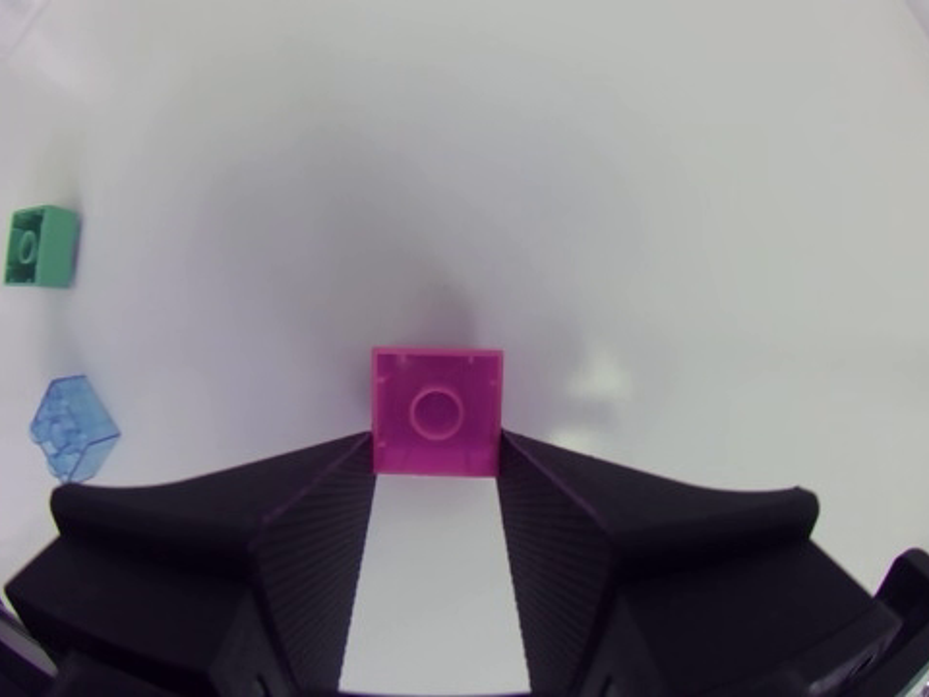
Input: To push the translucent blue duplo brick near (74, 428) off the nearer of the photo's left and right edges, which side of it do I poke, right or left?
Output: right
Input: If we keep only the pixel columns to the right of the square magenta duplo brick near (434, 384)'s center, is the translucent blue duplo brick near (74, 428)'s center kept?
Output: no
